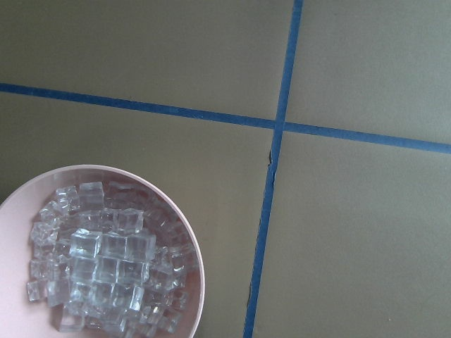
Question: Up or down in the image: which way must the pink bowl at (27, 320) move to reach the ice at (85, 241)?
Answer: up

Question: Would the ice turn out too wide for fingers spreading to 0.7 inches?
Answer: yes

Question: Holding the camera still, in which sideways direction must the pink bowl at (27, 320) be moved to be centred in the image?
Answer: right

